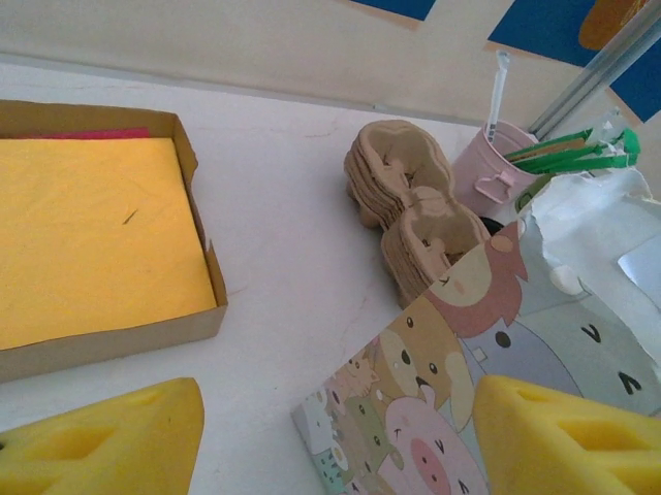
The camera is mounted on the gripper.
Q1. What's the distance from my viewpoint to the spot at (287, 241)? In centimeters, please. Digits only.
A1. 42.0

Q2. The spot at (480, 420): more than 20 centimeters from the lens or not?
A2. nope

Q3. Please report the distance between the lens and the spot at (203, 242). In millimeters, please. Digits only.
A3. 356

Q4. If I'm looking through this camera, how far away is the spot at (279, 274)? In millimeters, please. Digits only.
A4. 394

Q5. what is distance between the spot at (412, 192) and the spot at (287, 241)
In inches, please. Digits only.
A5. 5.4

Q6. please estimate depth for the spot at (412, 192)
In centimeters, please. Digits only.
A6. 41.2

